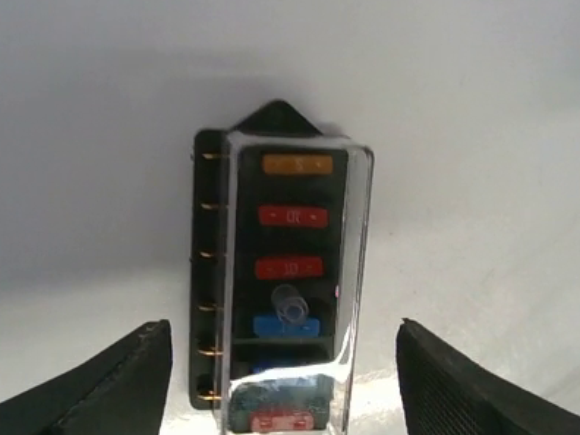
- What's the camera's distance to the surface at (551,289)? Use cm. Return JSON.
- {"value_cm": 22.5}
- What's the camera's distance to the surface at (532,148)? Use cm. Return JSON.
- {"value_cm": 21.6}
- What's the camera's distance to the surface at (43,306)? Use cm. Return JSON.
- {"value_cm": 18.5}
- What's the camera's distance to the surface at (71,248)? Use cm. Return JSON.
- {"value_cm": 18.5}
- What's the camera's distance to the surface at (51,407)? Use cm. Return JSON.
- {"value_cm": 8.5}
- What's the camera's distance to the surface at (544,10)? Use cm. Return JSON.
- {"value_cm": 21.0}
